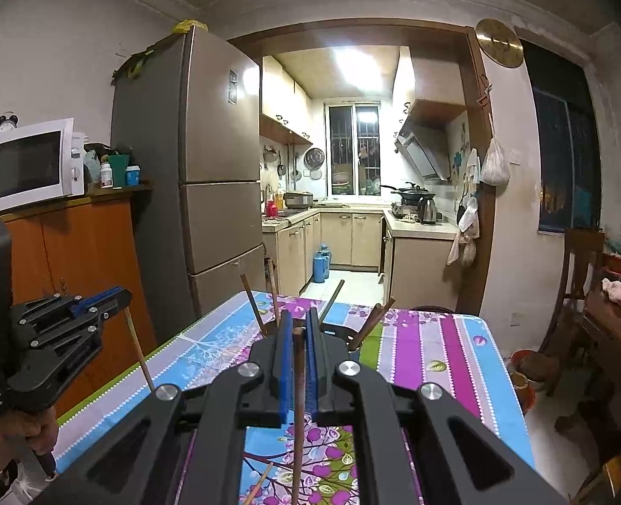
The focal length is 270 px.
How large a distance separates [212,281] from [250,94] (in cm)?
96.2

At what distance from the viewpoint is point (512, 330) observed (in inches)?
52.12

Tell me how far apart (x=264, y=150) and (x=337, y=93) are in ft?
4.366

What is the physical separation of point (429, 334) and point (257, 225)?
41.02 inches

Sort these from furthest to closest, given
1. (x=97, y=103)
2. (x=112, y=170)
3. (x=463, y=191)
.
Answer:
(x=463, y=191) > (x=97, y=103) > (x=112, y=170)

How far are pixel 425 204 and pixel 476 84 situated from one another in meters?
1.043

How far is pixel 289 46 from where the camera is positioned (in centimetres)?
140.1

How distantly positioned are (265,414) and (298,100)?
3.198 m

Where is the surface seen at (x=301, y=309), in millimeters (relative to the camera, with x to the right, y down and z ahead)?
(-27, 163, 750)

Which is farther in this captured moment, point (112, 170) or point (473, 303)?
point (473, 303)

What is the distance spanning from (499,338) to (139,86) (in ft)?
8.237

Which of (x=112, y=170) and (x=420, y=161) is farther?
(x=420, y=161)

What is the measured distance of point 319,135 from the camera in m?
3.390

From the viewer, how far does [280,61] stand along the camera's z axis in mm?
2042

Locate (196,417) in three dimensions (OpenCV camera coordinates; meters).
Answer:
(-0.033, 0.049, 0.062)

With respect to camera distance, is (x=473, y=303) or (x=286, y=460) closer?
(x=286, y=460)

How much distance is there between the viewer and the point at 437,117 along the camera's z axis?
170.7 centimetres

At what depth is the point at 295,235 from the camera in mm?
2278

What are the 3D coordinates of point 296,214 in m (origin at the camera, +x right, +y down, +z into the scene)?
(-0.135, -0.362, 2.527)

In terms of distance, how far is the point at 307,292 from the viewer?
8.835ft

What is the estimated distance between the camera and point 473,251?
52.90 inches

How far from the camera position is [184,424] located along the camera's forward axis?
0.059m

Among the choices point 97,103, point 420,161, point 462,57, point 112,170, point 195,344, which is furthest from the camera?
point 420,161
